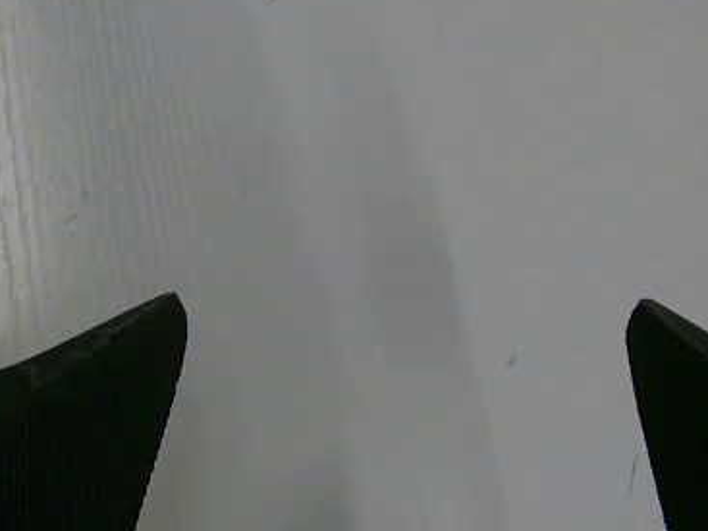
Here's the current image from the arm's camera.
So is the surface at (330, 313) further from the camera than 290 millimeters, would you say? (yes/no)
no
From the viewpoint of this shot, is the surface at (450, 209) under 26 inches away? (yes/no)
yes
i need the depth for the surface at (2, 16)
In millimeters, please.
Looks like 201 millimeters.
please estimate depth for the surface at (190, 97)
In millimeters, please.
It's about 222 millimeters away.
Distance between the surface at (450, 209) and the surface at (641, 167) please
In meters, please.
It's about 0.112 meters.
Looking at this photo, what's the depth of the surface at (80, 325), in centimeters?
Looks like 19.9 centimeters.
